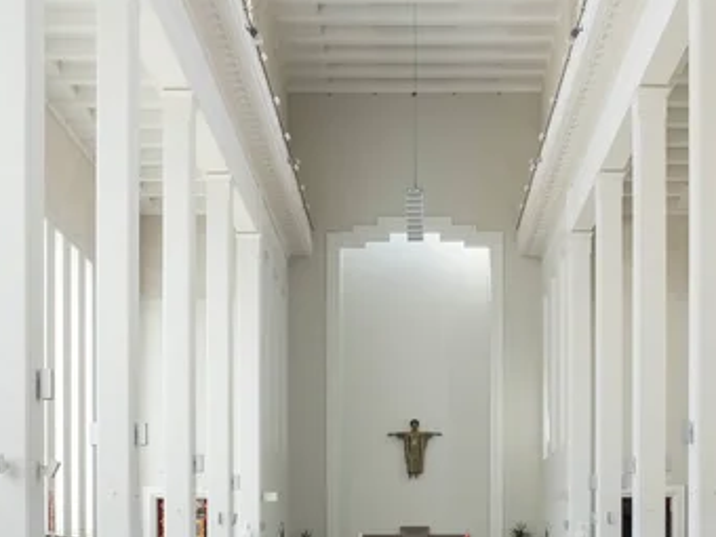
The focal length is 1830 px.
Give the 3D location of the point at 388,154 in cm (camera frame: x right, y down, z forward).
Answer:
(63, -232, 3744)

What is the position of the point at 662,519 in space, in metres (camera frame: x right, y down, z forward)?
(3.33, 2.75, 19.92)

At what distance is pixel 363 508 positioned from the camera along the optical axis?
39124 mm

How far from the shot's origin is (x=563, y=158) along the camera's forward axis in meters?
28.6

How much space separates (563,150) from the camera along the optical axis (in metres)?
28.1

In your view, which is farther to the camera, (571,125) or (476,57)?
(476,57)

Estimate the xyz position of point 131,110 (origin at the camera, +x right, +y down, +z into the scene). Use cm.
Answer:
(-207, -144, 1682)

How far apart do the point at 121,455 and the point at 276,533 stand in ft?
62.7

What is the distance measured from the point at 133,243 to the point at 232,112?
8775mm

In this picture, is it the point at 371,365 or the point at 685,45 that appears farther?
the point at 371,365

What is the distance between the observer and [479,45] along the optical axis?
3318cm

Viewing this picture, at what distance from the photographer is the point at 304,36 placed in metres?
32.6

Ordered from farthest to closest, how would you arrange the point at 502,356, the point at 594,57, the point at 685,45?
the point at 502,356 → the point at 594,57 → the point at 685,45

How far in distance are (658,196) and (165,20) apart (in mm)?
6021

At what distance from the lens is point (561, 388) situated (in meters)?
33.6

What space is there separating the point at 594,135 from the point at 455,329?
49.2ft

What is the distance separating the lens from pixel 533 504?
3753 centimetres

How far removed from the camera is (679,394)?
35133 mm

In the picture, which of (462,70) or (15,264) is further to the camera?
(462,70)

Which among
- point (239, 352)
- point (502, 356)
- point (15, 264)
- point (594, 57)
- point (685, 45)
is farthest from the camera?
point (502, 356)

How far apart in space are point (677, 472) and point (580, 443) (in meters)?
6.09

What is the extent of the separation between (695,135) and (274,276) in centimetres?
1919

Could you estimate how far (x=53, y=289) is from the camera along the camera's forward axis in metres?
30.3
